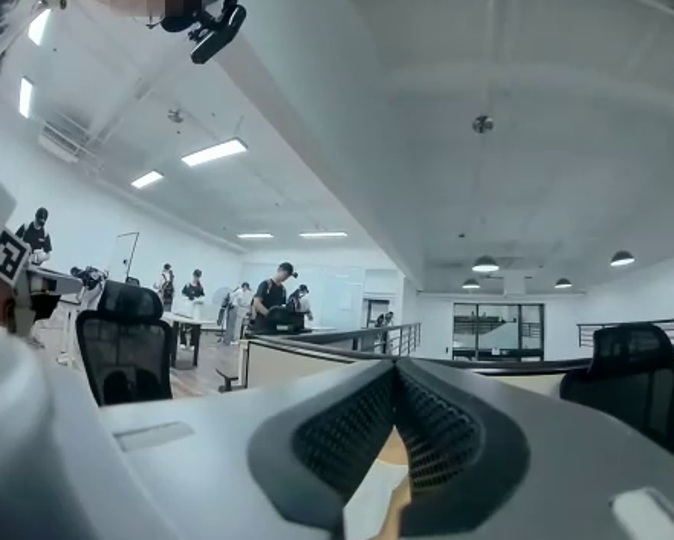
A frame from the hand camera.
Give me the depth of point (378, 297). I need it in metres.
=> 5.557 metres
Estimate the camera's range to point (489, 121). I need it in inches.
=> 56.1 inches
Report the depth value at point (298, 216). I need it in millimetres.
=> 6168 millimetres
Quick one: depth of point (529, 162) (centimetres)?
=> 236.8 centimetres
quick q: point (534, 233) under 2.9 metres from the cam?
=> no
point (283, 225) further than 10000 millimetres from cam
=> no
